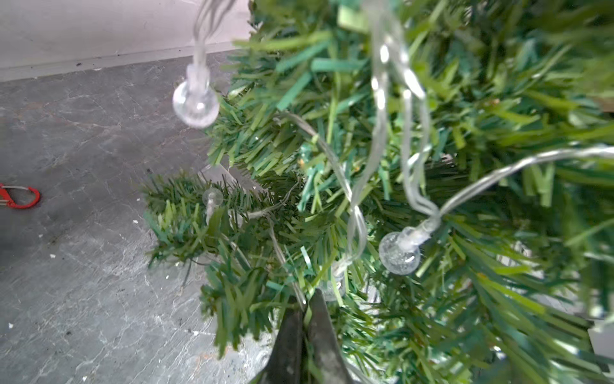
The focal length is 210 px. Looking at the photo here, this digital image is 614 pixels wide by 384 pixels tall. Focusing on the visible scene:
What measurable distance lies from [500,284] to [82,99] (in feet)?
1.51

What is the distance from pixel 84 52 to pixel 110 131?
14.0 centimetres

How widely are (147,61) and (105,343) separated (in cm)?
37.3

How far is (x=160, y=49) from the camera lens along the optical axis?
37.7 centimetres

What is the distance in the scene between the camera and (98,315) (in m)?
0.22

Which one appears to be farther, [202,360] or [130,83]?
[130,83]

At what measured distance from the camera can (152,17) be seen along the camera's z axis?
34.3cm

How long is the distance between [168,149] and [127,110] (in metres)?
0.08

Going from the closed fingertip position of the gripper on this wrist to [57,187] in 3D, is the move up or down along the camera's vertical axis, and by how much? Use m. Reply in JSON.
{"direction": "up", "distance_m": 0.046}

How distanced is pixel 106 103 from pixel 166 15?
168 millimetres

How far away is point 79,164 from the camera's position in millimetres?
265

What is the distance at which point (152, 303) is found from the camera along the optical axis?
243mm

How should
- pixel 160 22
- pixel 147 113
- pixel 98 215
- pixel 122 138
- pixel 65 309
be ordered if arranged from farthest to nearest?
pixel 160 22, pixel 147 113, pixel 122 138, pixel 98 215, pixel 65 309

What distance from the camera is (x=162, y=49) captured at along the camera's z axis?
1.242 ft

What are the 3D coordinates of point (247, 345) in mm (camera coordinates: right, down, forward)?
(-73, 185, 262)

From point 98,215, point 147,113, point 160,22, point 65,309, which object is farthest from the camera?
point 160,22

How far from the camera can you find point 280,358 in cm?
6.3

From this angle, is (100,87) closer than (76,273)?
No

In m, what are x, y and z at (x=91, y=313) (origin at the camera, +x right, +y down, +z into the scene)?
(-0.221, 0.125, 0.221)

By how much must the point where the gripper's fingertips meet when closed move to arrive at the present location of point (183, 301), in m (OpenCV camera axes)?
(-0.146, 0.081, 0.159)

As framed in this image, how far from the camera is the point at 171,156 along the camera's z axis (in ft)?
1.03

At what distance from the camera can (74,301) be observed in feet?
0.72

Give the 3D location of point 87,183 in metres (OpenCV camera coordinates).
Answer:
(-0.266, 0.001, 0.260)

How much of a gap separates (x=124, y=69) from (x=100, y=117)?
90 millimetres

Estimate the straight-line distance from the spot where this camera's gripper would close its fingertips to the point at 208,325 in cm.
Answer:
22.5
